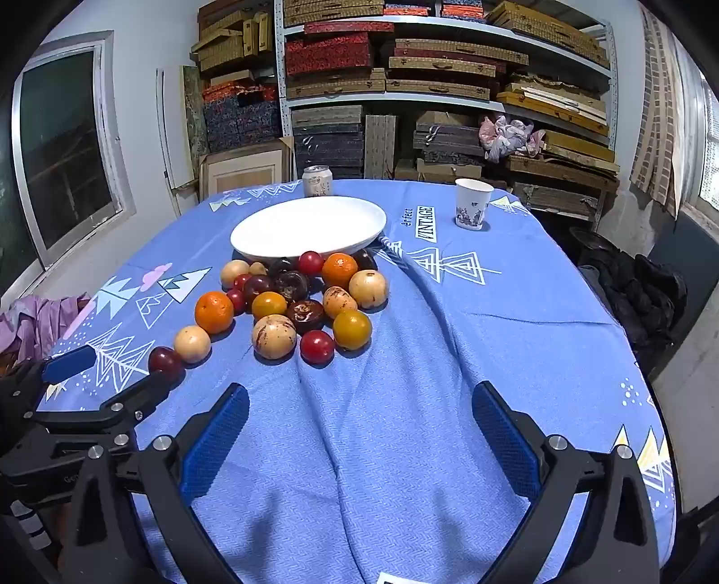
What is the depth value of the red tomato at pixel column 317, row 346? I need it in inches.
Roughly 9.5 inches
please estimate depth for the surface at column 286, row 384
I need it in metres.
Roughly 0.236 metres
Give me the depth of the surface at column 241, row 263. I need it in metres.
Roughly 0.349 metres
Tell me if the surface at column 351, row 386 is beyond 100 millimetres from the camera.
Yep
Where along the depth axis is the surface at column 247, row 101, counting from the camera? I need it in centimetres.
Roughly 130.0 centimetres
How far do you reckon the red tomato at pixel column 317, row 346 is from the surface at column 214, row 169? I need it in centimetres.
Roughly 165.6 centimetres
